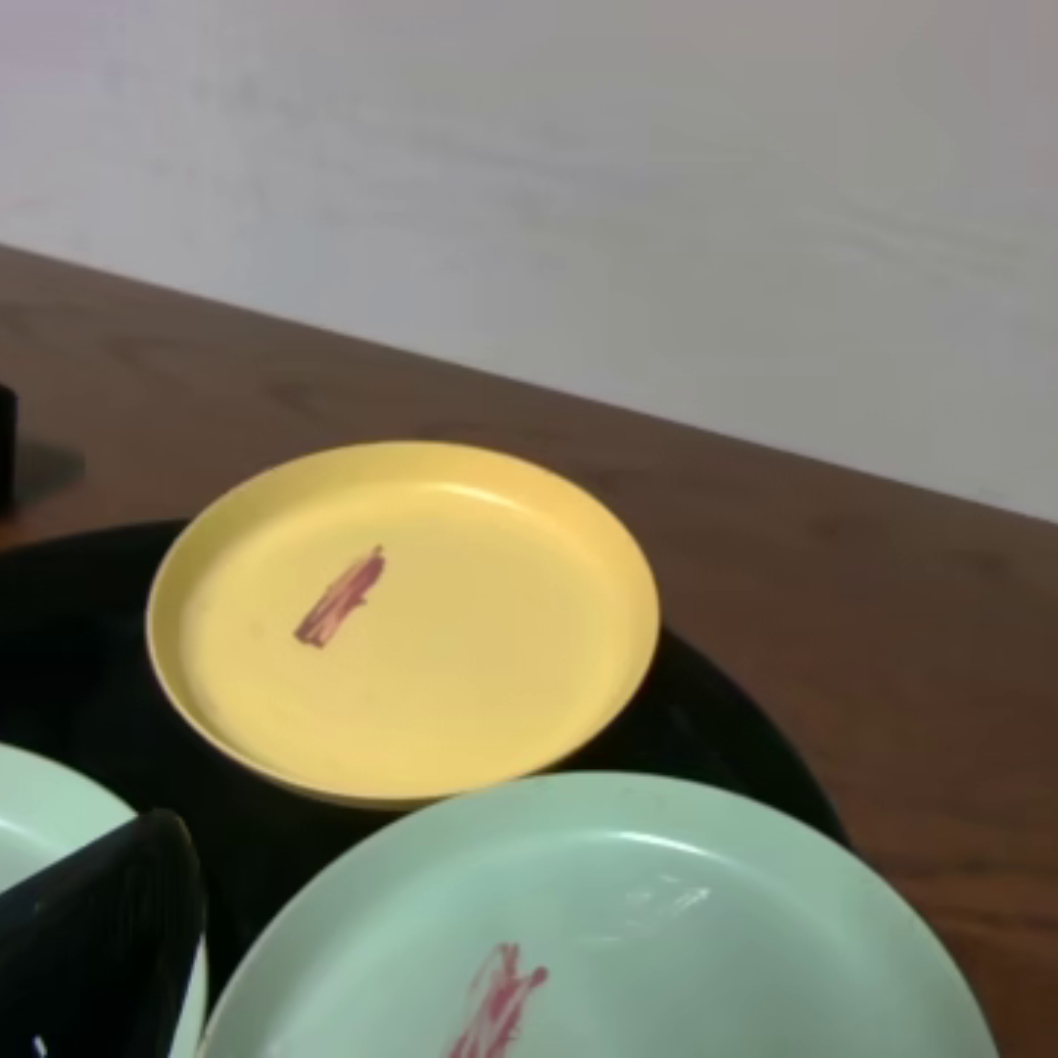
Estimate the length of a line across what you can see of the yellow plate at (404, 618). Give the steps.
Physical span: about 17.8 cm
Edge pixels: (163, 679), (644, 559)
Apparent span = sqrt((644 - 163)^2 + (679 - 559)^2) = 496 px
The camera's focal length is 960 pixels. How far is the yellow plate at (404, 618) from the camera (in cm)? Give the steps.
Depth = focal length * physical span / apparent span = 960 * 17.8 / 496 = 34.5 cm
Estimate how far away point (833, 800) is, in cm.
34.1
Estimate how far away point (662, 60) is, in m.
0.51
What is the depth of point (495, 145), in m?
0.55
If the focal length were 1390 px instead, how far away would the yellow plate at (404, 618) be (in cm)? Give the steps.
Depth = focal length * physical span / apparent span = 1390 * 17.8 / 496 = 49.9 cm
